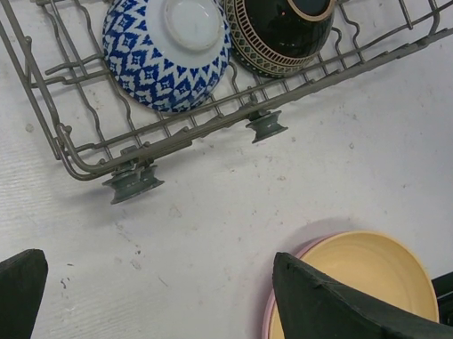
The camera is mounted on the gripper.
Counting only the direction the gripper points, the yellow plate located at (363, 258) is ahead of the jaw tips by 0.138 metres.
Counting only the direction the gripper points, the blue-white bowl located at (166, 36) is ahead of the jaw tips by 0.212 metres.
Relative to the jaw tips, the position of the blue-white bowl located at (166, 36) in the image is higher.
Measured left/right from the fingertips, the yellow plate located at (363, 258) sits 0.204 metres to the right.
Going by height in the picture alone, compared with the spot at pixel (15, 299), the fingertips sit higher.
